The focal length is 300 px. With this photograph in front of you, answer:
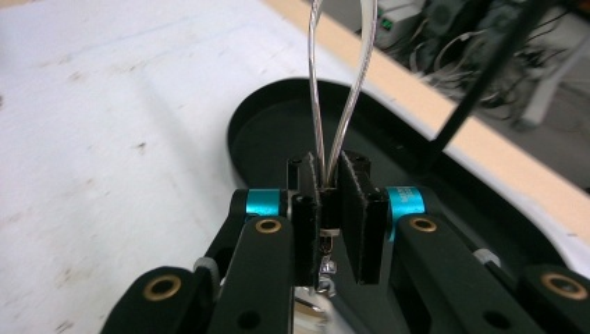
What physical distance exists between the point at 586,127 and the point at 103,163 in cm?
187.1

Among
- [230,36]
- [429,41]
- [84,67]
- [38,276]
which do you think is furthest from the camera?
[429,41]

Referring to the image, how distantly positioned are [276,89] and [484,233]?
0.222 metres

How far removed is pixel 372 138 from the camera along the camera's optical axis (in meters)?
0.296

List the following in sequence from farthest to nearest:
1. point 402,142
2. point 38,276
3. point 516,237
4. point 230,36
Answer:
point 230,36 > point 402,142 > point 516,237 > point 38,276

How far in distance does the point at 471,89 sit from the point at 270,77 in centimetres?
21.0

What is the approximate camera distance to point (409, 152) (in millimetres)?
284

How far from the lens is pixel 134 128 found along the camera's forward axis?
282mm

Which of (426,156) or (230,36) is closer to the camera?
(426,156)

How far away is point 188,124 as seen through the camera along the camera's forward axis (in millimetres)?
290

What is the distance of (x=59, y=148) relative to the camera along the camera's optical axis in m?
0.262

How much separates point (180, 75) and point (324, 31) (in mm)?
224

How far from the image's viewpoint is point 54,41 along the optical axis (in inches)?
13.72

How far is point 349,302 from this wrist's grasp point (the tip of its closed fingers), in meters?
0.132

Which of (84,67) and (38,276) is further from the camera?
(84,67)

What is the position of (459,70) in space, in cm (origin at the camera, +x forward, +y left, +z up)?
(149.9, -82.4, 48.1)

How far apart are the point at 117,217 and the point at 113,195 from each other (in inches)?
0.84

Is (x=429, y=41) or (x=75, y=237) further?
(x=429, y=41)

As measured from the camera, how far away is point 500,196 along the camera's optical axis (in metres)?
0.237

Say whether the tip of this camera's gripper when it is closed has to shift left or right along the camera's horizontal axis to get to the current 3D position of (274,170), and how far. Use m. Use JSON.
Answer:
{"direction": "left", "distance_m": 0.026}

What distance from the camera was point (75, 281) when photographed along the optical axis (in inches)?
7.90

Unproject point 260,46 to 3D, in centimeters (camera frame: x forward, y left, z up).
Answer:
(37.4, 4.2, 14.9)

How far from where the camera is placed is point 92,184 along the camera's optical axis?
0.801 feet

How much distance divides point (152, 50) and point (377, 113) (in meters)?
0.268

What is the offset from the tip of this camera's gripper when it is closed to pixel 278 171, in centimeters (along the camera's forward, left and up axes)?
(15.3, 2.2, 0.2)

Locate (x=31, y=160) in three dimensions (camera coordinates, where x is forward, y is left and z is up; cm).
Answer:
(25.2, 22.1, 0.5)

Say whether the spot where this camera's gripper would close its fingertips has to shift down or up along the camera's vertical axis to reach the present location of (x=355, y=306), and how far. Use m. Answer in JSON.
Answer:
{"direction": "down", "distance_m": 0.089}
